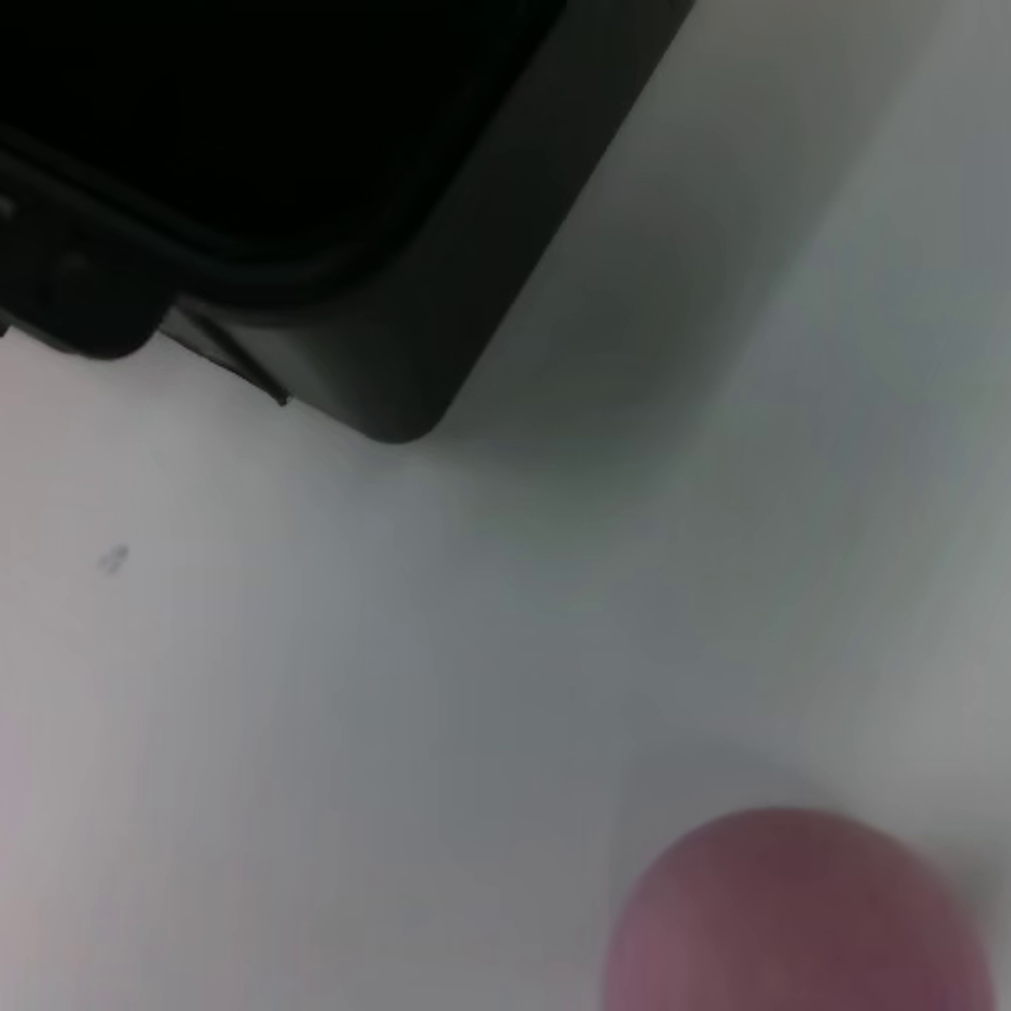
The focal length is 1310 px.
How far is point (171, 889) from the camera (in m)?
0.218
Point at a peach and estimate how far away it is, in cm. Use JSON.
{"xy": [795, 927], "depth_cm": 20.3}
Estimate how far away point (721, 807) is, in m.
0.218
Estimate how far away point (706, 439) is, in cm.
22.4
